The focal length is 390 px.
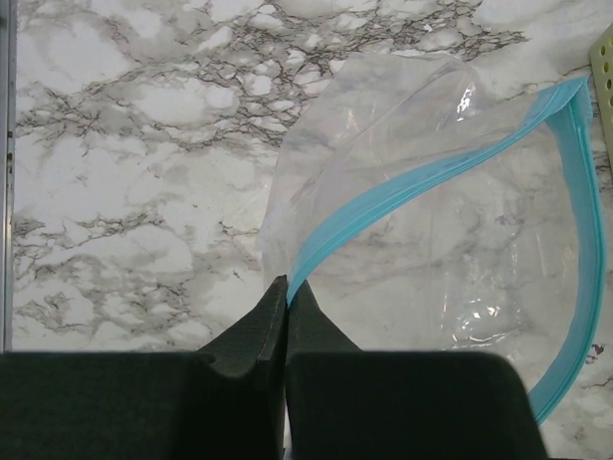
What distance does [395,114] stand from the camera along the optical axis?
372mm

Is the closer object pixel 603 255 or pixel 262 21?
pixel 603 255

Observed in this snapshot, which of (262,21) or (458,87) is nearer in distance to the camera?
(458,87)

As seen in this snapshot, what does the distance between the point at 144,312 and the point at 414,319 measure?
0.271 m

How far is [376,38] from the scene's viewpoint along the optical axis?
0.384 m

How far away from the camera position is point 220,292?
39.1 centimetres

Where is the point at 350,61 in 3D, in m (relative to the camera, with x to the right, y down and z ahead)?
(0.044, -0.167, 0.386)

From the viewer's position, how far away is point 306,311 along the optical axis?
0.347 feet

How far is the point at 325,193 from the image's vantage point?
0.375 metres

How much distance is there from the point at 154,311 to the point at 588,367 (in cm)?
40.9

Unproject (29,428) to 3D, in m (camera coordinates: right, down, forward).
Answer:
(-0.021, 0.015, 0.029)

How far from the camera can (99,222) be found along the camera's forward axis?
420 mm

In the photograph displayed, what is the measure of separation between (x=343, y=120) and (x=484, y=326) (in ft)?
0.758

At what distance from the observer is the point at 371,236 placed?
37.0 centimetres

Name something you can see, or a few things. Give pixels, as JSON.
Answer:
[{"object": "clear zip-top bag", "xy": [436, 251]}]

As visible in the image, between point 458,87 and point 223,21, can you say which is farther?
point 223,21

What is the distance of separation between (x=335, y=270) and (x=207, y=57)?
26.0 centimetres

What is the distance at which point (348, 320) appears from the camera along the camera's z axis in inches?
14.47
